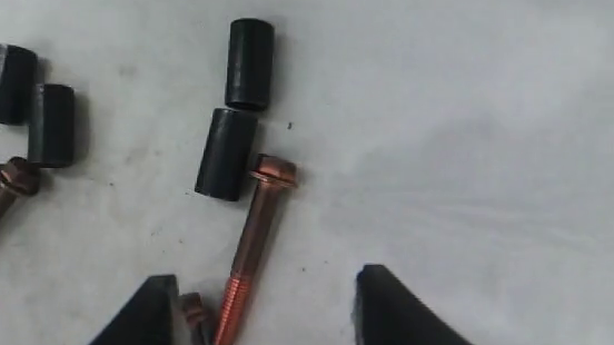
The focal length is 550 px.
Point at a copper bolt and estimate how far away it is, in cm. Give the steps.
Position in the image: (276, 175)
Opposite edges: (220, 314), (281, 159)
Size in the image = √((281 − 220)² + (314 − 159)²) = 167 px
True size ≈ 6.3 cm
Depth = focal length × true size ÷ size in the image = 550 × 6.3 ÷ 167 = 20.7 cm
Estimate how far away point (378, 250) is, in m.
0.206
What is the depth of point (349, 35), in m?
0.224
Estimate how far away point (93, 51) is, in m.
0.248
